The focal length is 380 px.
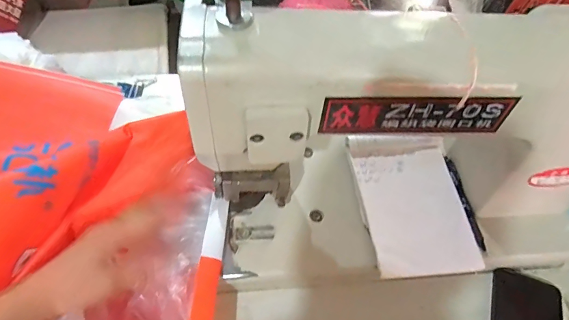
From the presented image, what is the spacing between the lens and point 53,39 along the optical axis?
4.757ft

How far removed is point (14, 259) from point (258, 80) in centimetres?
27.3

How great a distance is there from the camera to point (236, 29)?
0.294 metres

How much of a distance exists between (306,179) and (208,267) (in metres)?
0.169

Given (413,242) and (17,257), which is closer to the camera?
(17,257)

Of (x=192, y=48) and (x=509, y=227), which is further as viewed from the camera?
(x=509, y=227)

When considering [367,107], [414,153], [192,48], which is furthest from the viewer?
[414,153]

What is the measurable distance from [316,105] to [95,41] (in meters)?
1.506

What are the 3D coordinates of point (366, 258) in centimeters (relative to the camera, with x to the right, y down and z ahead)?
(9.6, 11.5, 44.2)

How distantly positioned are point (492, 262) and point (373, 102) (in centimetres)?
29.5

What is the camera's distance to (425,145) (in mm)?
531

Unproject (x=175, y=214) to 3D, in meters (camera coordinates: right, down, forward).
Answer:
(-0.131, 0.065, 0.457)

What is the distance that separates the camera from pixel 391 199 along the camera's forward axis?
1.599ft

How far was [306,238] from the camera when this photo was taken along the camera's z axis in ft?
1.475

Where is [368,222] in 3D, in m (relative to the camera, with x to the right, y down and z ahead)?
(0.102, 0.076, 0.465)

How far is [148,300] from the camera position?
40.2cm

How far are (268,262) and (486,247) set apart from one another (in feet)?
0.860

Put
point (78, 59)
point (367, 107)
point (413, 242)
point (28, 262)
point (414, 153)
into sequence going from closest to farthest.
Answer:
point (367, 107), point (28, 262), point (413, 242), point (414, 153), point (78, 59)

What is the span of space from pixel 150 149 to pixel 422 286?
372 millimetres

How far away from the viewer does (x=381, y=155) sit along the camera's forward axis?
1.710 feet

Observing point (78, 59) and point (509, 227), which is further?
point (78, 59)

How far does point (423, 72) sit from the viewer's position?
0.964ft

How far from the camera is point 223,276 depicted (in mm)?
424
